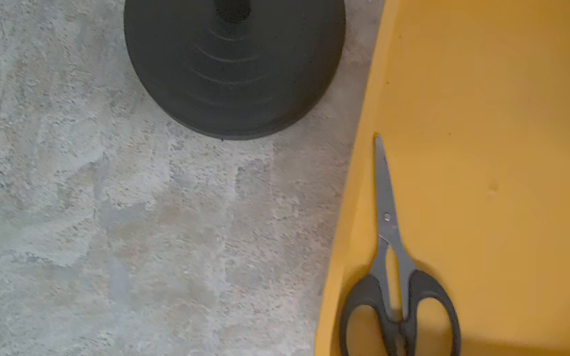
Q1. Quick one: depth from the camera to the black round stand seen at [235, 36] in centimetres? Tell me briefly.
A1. 21.4 centimetres or so.

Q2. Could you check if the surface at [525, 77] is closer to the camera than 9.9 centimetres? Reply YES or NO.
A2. NO

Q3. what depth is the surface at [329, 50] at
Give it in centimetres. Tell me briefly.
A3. Roughly 21.6 centimetres.

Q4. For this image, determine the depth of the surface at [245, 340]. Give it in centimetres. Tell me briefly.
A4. Estimated at 22.3 centimetres.

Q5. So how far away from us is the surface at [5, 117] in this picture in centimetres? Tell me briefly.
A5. I'd say 23.1 centimetres.

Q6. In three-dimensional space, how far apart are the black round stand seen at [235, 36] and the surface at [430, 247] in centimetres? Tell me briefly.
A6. 13.5 centimetres or so.

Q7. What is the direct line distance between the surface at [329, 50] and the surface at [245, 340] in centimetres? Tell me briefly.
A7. My estimate is 13.7 centimetres.

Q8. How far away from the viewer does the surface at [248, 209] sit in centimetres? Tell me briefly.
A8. Close to 22.7 centimetres.

